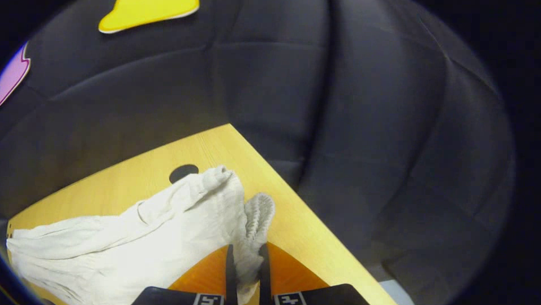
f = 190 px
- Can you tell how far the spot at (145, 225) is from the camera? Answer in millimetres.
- Approx. 182 mm
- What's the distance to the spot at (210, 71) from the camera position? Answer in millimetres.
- Approx. 305 mm
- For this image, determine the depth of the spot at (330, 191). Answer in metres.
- Approx. 0.539 m
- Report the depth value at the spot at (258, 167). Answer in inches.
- Approx. 12.4 in
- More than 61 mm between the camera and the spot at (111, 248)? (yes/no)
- Yes
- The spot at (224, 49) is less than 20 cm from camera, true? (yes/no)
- No
